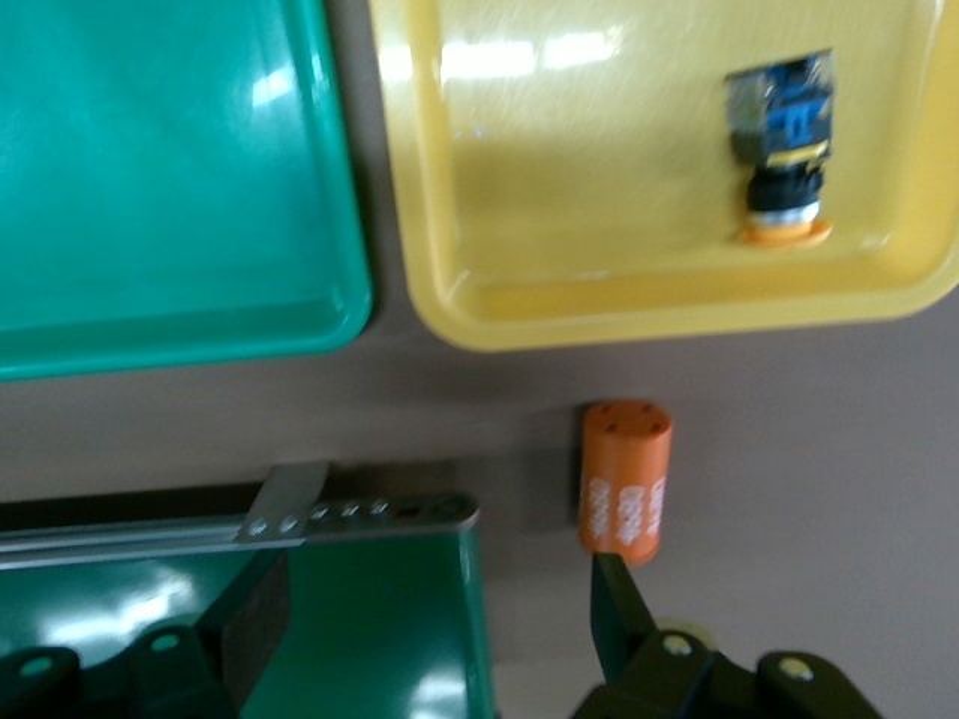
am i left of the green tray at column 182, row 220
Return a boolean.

False

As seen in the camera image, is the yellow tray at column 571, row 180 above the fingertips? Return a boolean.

True

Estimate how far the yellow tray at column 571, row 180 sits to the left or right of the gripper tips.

Right: 5.4 centimeters

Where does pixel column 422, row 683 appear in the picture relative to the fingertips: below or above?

Below

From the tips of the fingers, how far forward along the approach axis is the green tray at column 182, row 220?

~13.1 centimeters

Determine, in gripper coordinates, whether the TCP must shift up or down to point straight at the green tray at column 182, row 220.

Up

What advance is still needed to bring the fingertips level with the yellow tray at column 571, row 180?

~12.8 centimeters

